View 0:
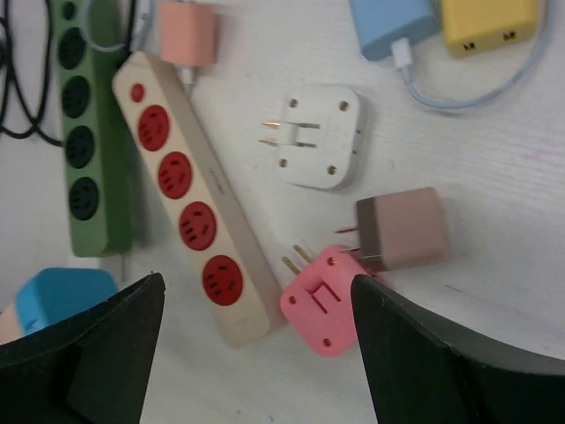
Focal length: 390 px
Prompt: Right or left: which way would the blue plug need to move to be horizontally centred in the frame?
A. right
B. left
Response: B

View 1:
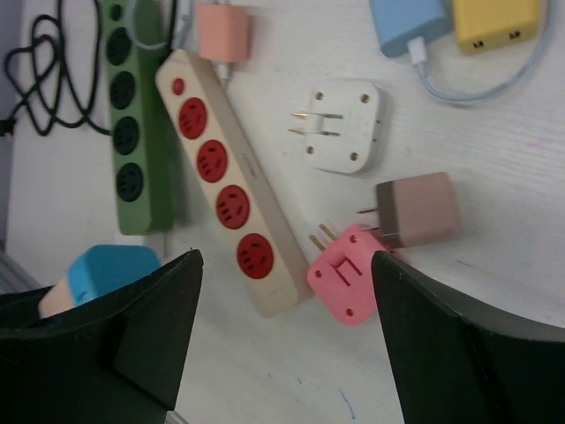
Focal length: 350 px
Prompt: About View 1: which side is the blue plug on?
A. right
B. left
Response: A

